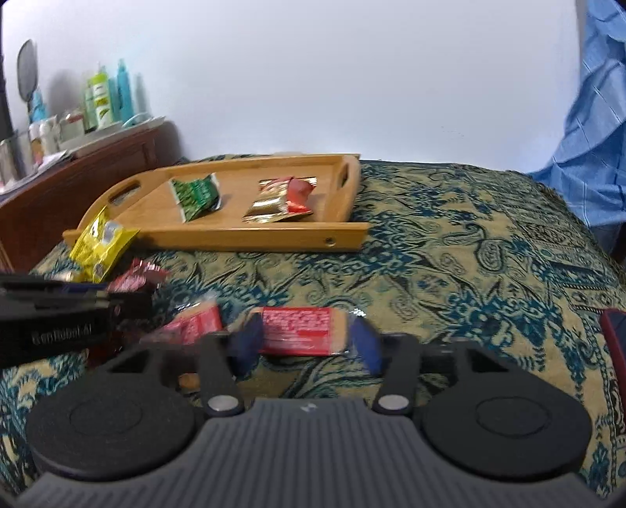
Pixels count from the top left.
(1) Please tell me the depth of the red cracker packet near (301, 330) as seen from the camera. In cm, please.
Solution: 16.1
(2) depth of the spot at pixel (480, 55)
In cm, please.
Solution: 42.0
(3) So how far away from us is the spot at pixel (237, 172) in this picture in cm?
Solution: 45.2
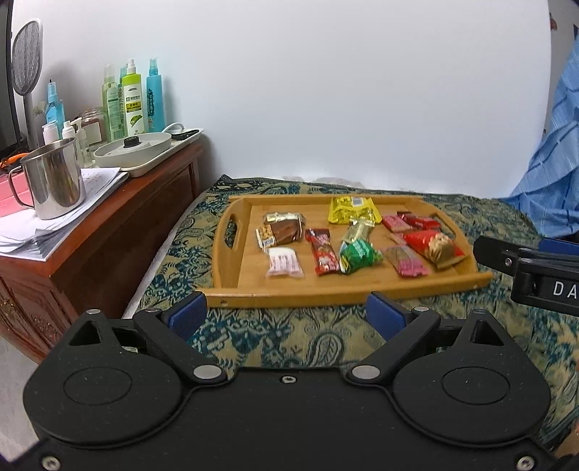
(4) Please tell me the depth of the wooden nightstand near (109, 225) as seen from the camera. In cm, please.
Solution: 28.6
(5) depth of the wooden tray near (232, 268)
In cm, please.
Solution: 32.2
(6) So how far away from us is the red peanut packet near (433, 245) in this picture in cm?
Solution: 32.2
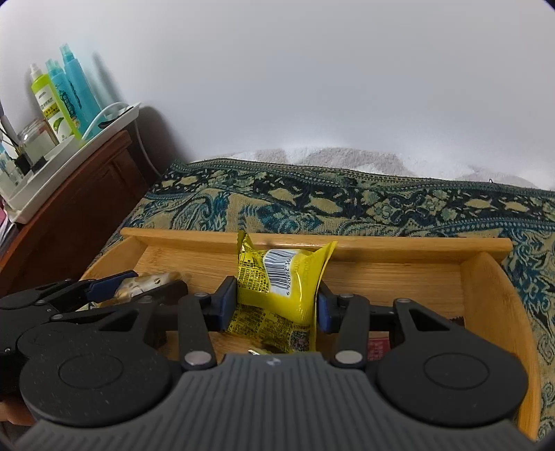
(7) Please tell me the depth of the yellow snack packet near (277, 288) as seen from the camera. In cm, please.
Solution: 12.3
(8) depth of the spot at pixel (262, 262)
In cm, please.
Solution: 13.0
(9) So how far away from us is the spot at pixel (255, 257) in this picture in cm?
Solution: 13.3
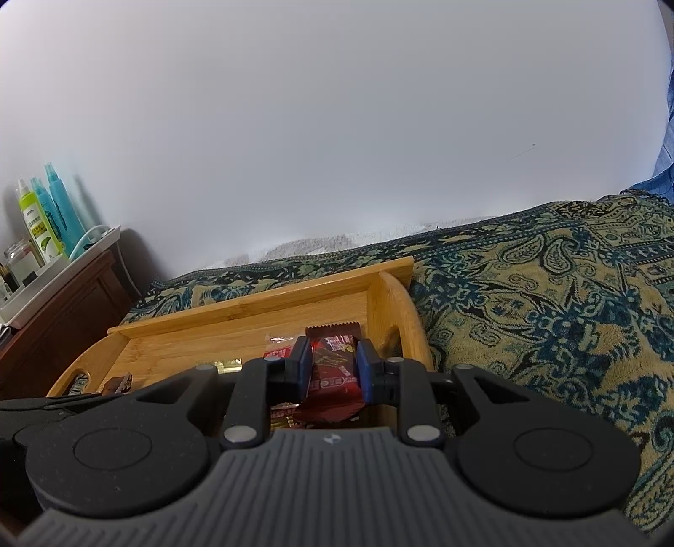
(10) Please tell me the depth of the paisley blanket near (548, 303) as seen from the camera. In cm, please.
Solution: 18.5
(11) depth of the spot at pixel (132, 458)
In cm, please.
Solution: 4.2
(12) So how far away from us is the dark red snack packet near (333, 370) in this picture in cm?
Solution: 13.0
